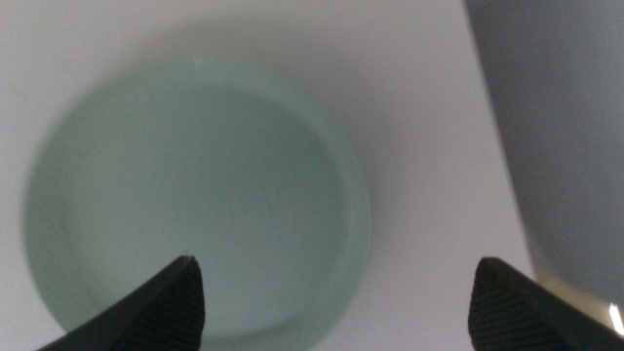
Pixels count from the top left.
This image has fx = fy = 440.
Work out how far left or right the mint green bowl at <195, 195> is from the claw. 0.07 m to the left.
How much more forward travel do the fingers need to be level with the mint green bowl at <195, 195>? 0.14 m from the fingertips.
